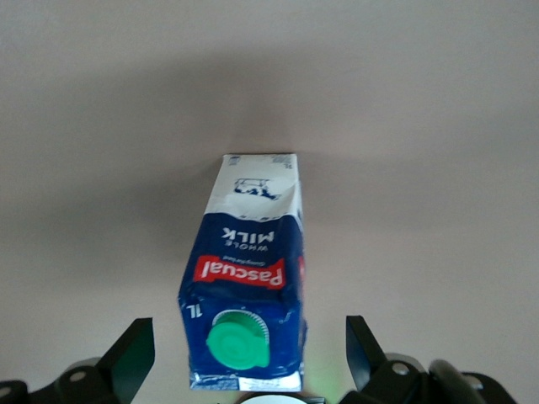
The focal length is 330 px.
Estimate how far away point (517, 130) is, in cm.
32.3
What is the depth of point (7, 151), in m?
0.339
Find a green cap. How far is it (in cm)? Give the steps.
Position in the image: (238, 338)
Edges: (206, 340), (268, 340)
Span in the image = 268 − 206 = 62 px
Physical span ≈ 3.3 cm
Depth = focal length × physical span / span in the image = 330 × 3.3 / 62 = 17.6 cm
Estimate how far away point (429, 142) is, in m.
0.330
